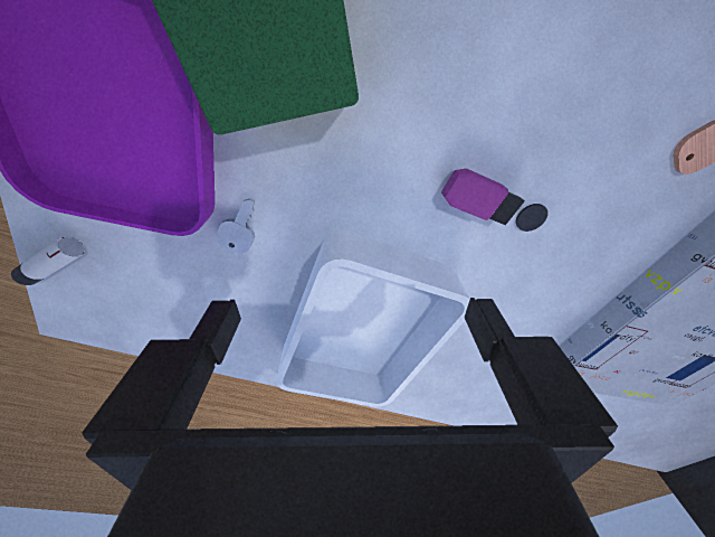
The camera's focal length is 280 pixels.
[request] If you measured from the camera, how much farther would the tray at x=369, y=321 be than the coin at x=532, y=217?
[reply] 0.05 metres
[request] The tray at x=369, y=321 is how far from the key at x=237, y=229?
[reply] 0.12 metres
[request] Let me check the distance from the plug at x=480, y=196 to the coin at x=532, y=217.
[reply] 0.05 metres
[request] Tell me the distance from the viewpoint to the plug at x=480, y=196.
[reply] 0.16 metres
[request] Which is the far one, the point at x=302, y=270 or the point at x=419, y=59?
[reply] The point at x=302, y=270
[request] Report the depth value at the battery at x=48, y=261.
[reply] 0.18 metres
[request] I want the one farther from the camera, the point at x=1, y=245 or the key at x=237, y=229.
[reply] The point at x=1, y=245
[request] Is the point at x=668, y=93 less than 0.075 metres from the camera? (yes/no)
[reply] No
